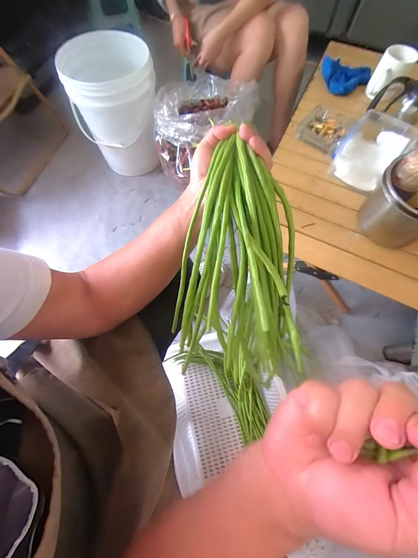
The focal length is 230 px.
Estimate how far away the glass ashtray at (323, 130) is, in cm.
63.1
